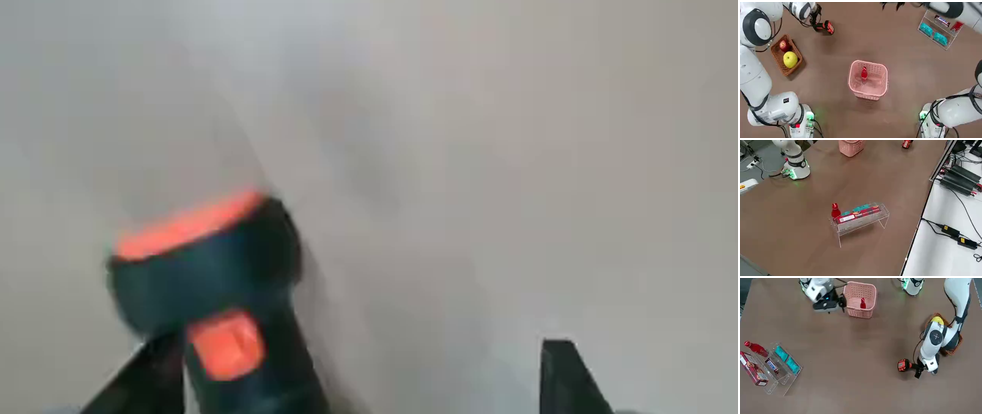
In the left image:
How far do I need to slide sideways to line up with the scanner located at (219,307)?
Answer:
For the scanner located at (219,307): 3.8 centimetres to the left.
